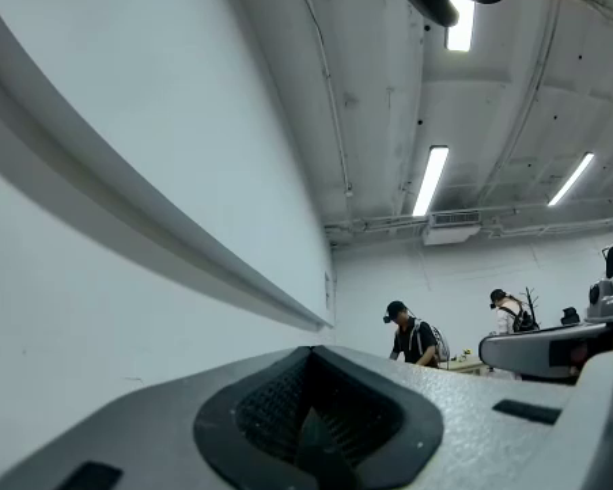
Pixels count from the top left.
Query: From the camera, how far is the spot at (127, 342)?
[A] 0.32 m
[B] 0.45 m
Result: B
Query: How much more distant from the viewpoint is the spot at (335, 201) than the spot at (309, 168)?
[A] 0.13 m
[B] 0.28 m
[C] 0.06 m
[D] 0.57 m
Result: D
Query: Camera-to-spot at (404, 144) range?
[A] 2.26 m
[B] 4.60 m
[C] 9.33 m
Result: A
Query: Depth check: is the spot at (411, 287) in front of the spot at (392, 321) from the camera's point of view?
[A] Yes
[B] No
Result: B
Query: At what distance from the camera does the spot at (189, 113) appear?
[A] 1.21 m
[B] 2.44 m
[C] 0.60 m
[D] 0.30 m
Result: C
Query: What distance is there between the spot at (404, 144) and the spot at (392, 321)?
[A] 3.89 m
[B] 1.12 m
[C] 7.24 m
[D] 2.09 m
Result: D
